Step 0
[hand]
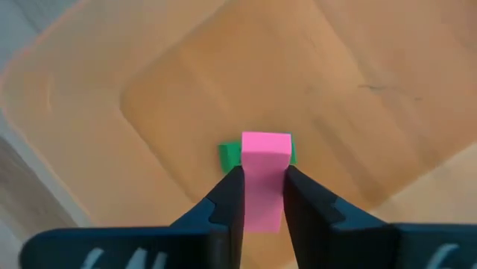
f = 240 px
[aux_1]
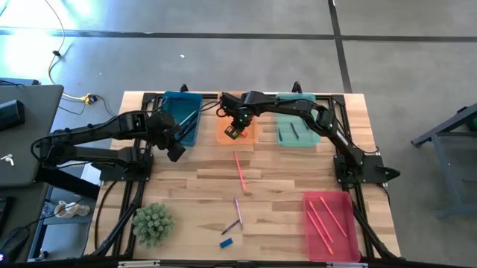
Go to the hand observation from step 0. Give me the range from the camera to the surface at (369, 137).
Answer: The image puts the surface at (369, 137) at a depth of 159 mm.
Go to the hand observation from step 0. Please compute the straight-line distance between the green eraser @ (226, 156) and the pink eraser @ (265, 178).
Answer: A string stretched from the green eraser @ (226, 156) to the pink eraser @ (265, 178) would measure 61 mm.
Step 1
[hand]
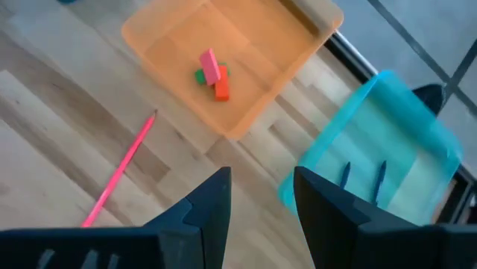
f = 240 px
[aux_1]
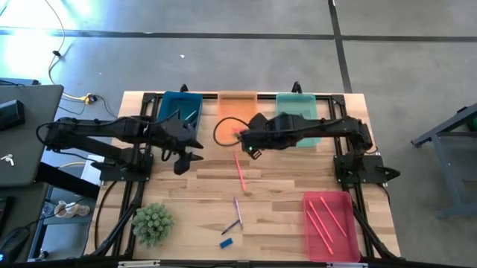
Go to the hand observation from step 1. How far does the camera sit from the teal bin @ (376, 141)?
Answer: The distance from the camera to the teal bin @ (376, 141) is 413 mm.
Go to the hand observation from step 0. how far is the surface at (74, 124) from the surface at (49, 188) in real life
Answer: The distance of the surface at (49, 188) from the surface at (74, 124) is about 52 mm.
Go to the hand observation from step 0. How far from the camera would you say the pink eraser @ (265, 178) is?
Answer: The pink eraser @ (265, 178) appears at a camera distance of 100 mm.
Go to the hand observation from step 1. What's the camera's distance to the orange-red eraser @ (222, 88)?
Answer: The camera depth at the orange-red eraser @ (222, 88) is 343 mm.
